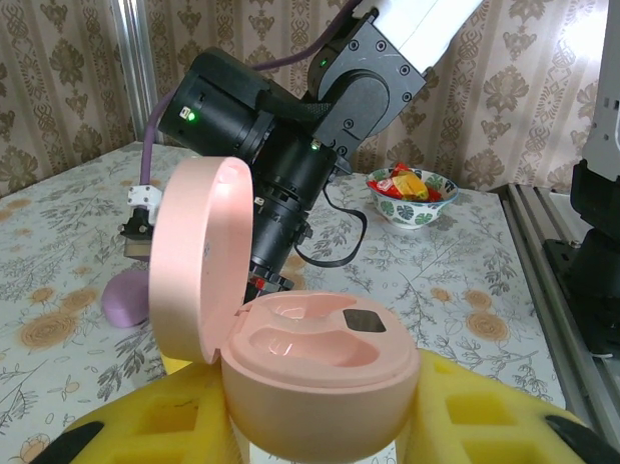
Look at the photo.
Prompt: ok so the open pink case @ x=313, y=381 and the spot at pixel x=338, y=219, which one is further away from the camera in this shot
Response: My answer is the spot at pixel x=338, y=219.

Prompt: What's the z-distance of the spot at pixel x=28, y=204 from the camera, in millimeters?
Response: The depth is 546 mm.

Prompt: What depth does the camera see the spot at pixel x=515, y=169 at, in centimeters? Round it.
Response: 68 cm from the camera.

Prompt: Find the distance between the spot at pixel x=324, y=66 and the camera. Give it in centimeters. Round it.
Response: Somewhere near 26 cm.

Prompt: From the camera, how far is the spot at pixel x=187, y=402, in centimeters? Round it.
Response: The camera is 7 cm from the spot at pixel x=187, y=402.

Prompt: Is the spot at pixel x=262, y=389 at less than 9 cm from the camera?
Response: Yes

